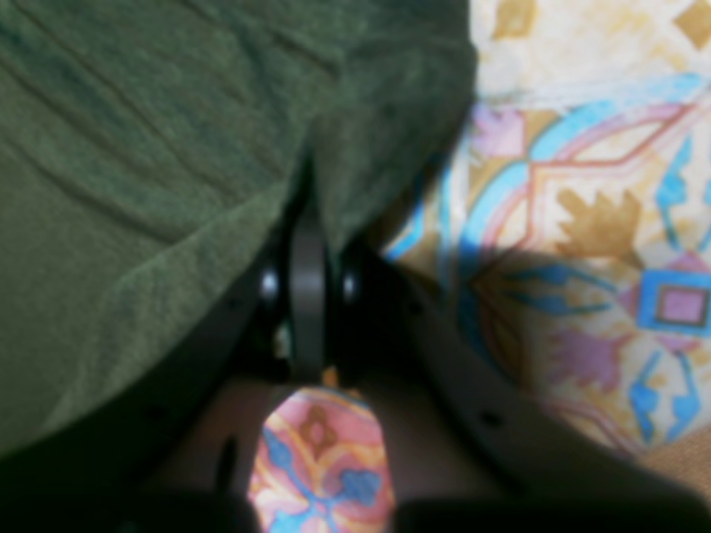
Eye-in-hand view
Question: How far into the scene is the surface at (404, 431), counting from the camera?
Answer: 0.079 m

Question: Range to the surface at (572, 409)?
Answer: 0.106 m

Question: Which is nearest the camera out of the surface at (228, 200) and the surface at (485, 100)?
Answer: the surface at (485, 100)

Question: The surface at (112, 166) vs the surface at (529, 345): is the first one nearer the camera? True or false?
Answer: false

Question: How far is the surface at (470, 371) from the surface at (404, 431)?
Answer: 0.020 m

